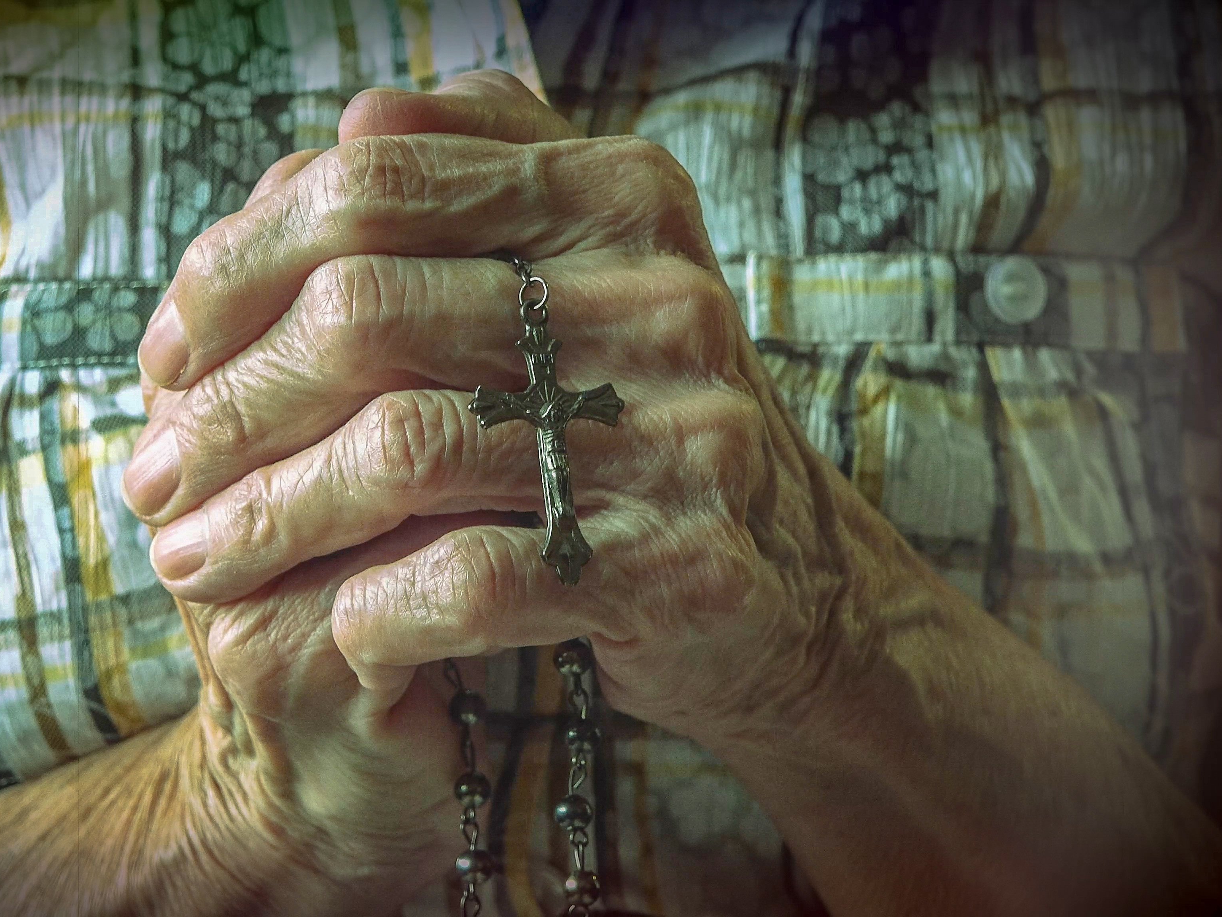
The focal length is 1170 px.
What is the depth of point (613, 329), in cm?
19.7
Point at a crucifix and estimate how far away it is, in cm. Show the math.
Pixel: (548, 424)
Opposite edges: (522, 261), (571, 584)
Span in the image = sqrt((571 - 522)^2 + (584 - 261)^2) = 327 px
Real span ≈ 5.1 cm
Depth = focal length * real span / span in the image = 1170 * 5.1 / 327 = 18.2 cm
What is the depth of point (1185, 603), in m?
0.255
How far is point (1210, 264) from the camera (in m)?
0.256
